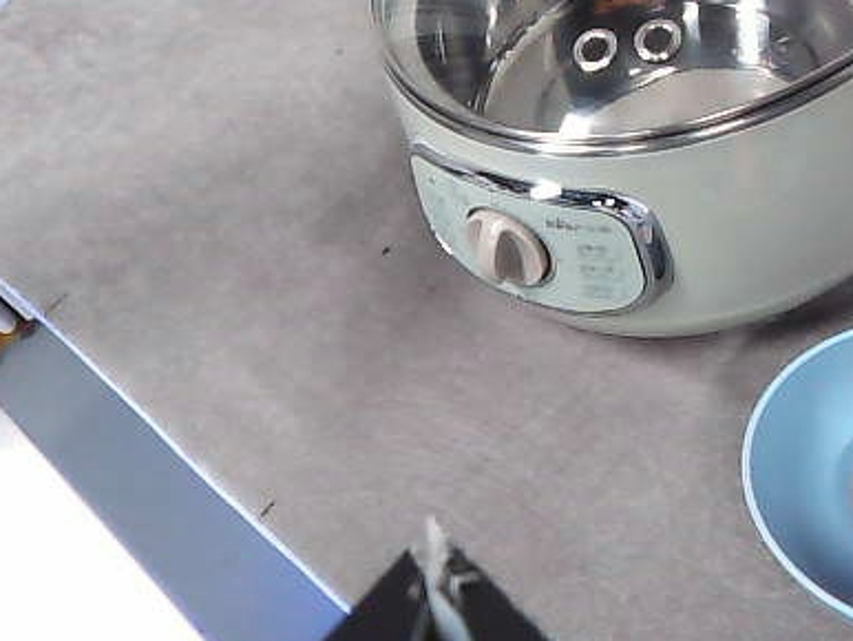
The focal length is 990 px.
Left/right offset of the lid at pixel (542, 23) with respect to the end effector? [m] Round it.

0.05 m right.

From the wrist camera's point of view, how high or low is the lid at pixel (542, 23) relative to the gripper's aim? [m] Round it.

0.06 m up.

Report the depth value at the lid at pixel (542, 23). [m] Round it.

Around 0.48 m.

